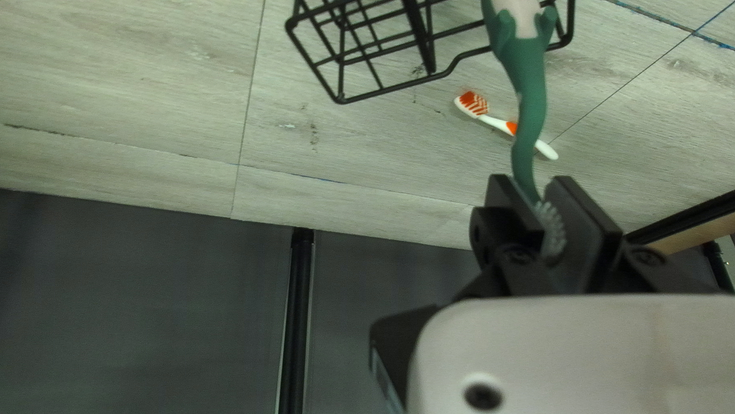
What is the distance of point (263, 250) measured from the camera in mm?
716

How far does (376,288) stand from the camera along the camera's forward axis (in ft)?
2.402

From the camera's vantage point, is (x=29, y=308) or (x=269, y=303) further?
(x=269, y=303)

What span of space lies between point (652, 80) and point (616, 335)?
0.364 metres

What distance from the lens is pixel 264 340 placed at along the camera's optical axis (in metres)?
0.656

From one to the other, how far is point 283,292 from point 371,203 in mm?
251

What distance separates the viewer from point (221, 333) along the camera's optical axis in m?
0.633

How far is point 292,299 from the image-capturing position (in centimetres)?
69.4

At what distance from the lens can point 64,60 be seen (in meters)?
0.332

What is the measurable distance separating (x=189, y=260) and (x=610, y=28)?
2.017 ft

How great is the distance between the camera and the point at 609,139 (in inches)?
16.85

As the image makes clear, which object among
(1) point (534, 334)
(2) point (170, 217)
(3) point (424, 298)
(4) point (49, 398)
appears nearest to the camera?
(1) point (534, 334)

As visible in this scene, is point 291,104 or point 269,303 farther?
point 269,303

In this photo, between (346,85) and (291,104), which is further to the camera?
(291,104)

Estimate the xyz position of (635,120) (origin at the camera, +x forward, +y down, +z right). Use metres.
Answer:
(0.398, -0.084, 0.261)

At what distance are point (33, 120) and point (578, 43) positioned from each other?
1.623 ft

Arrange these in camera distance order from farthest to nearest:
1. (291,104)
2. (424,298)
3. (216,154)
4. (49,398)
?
(424,298) > (49,398) > (216,154) > (291,104)

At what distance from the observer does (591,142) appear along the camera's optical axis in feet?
1.418

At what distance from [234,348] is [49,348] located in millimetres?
234

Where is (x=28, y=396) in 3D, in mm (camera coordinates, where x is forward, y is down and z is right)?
(508, 234, -414)

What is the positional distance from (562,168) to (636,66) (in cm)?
15.7

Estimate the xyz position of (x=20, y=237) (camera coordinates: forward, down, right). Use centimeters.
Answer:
(56.4, 4.1, -47.1)

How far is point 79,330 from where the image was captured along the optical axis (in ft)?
1.821
